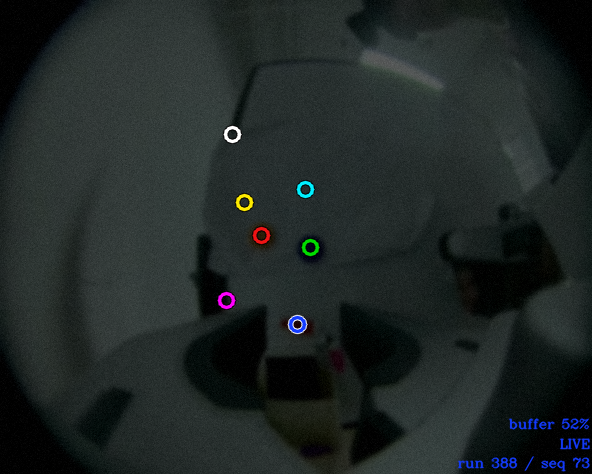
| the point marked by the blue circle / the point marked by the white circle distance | 0.272 metres |
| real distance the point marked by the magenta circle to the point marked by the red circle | 0.093 metres |
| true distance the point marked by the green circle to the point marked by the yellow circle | 0.100 metres |
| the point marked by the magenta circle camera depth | 0.152 metres |
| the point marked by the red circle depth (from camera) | 0.158 metres |
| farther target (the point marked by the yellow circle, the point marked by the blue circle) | The point marked by the yellow circle |
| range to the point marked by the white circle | 0.176 metres |
